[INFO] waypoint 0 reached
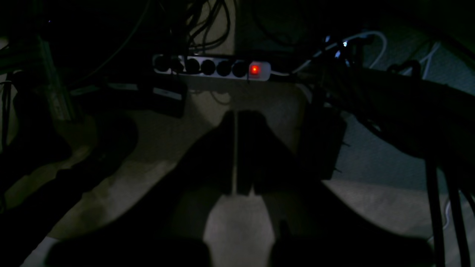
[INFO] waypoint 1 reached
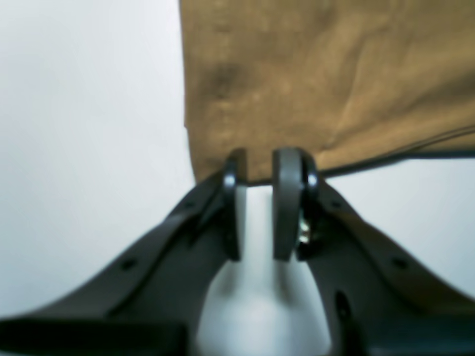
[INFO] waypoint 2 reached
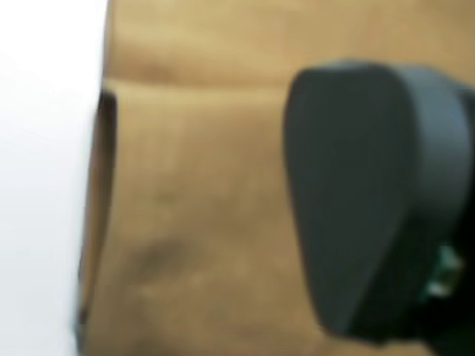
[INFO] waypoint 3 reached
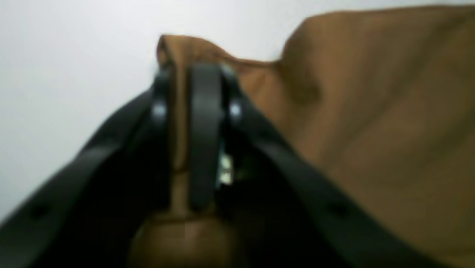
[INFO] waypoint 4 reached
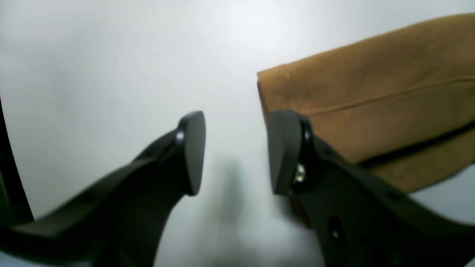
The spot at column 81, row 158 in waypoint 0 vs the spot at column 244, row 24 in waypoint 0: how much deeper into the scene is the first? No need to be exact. 23 centimeters.
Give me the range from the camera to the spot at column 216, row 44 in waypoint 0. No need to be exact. 58 centimeters.
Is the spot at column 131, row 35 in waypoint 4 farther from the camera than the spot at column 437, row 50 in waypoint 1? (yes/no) Yes.
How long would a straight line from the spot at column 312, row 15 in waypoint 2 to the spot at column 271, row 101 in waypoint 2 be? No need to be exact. 4 centimeters.
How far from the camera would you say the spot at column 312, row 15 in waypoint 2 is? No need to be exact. 24 centimeters.
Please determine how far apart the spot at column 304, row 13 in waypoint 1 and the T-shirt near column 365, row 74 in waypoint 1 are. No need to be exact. 4 centimeters.
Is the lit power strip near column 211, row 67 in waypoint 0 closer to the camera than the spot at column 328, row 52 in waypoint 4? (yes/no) No.
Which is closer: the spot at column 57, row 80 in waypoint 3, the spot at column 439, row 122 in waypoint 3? The spot at column 57, row 80 in waypoint 3.
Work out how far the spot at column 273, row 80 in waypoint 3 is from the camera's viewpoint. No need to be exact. 13 centimeters.
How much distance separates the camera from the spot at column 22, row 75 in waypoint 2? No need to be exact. 21 centimeters.
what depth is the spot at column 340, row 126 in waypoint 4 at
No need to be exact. 14 centimeters.
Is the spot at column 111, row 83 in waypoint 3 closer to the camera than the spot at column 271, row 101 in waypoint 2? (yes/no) Yes.
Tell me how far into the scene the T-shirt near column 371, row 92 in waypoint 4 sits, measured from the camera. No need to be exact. 14 centimeters.
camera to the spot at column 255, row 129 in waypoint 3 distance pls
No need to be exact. 9 centimeters.
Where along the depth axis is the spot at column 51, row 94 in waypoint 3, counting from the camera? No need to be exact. 12 centimeters.
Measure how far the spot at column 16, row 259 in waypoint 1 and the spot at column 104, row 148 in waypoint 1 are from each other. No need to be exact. 8 centimeters.
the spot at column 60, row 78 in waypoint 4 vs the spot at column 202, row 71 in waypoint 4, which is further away The spot at column 60, row 78 in waypoint 4.
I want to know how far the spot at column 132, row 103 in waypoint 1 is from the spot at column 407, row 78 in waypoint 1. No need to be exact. 14 centimeters.
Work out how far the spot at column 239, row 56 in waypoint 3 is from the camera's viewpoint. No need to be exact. 13 centimeters.
